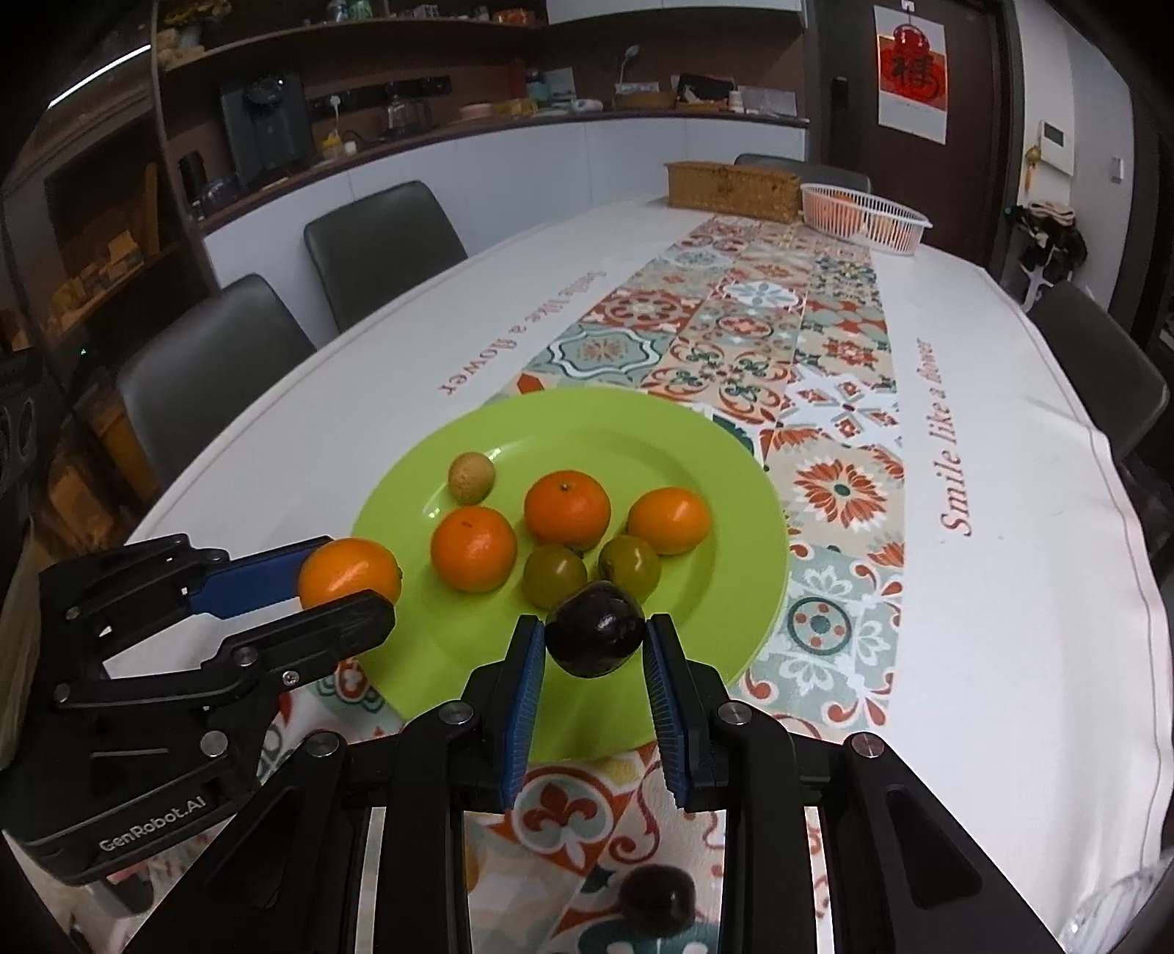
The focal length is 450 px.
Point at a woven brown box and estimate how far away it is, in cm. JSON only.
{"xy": [734, 189], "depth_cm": 67.3}
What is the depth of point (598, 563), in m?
0.194
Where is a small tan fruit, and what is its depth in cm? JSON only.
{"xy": [472, 478], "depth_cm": 23.6}
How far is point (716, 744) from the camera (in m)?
0.075
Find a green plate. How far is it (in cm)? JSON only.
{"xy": [720, 470], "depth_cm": 23.0}
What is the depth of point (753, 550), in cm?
19.5
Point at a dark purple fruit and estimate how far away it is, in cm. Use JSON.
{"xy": [596, 628], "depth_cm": 11.4}
